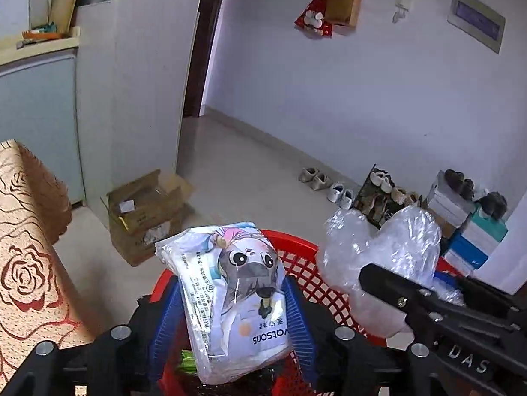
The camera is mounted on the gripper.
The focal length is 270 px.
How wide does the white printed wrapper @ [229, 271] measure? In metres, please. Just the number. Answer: 0.045
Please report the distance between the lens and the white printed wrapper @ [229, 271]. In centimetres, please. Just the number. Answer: 11.3
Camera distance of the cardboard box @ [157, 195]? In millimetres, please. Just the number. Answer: 975
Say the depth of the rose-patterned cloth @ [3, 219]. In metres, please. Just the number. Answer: 0.195
